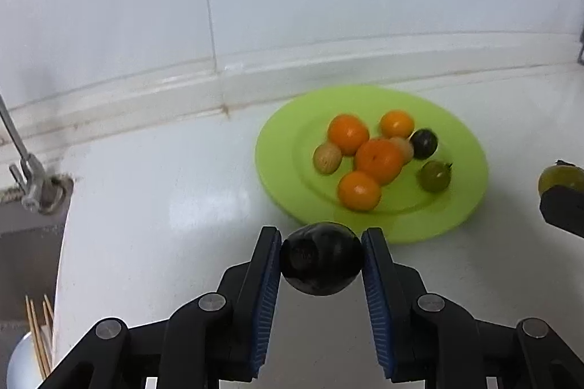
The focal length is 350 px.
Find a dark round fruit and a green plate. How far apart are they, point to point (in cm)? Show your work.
Dark round fruit: at (323, 256), depth ≈ 10.4 cm
Green plate: at (411, 215), depth ≈ 27.3 cm
Gap across the image ≈ 7.5 cm
Depth gap = 27.3 - 10.4 = 16.9 cm
Distance = √(gap across the image² + depth gap²) = √(7.5² + 16.9²) = 18.5 cm
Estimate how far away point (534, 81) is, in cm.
50.2
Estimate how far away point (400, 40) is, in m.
0.442
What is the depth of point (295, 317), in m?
0.216
